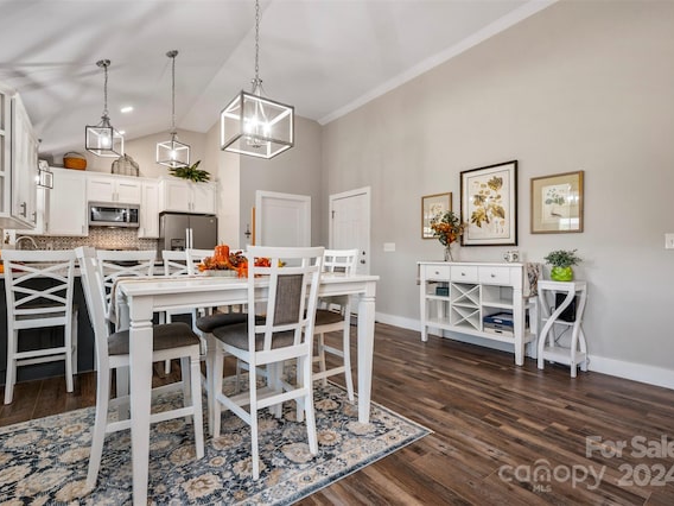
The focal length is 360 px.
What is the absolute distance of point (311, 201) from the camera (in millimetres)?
6139

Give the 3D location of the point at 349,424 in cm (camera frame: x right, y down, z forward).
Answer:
(7, 100, 208)

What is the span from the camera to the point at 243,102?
2300mm

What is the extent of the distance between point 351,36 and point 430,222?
2.30 meters

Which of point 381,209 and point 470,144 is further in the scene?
point 381,209

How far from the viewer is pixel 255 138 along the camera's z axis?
239 cm

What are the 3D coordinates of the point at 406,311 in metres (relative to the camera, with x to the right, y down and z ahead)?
(0.92, 0.78, 4.74)

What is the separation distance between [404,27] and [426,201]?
6.27ft

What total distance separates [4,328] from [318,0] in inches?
151

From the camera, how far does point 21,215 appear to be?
3.22 meters

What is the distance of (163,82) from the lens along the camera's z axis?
4.35 meters

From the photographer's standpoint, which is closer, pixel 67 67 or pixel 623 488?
pixel 623 488

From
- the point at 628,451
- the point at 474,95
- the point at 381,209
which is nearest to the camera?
the point at 628,451

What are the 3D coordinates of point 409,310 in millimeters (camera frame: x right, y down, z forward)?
(953, 754, 4688)

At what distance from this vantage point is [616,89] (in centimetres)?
297

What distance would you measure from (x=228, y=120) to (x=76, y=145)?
430cm

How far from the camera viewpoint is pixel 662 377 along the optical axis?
108 inches

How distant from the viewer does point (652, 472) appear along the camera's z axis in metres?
1.67

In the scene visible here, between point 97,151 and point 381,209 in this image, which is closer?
point 97,151

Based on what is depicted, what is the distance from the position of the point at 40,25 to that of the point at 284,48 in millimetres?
2363

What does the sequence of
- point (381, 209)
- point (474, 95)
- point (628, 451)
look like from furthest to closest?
point (381, 209), point (474, 95), point (628, 451)

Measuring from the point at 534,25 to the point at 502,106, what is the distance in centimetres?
74

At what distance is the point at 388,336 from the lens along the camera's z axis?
14.0 ft
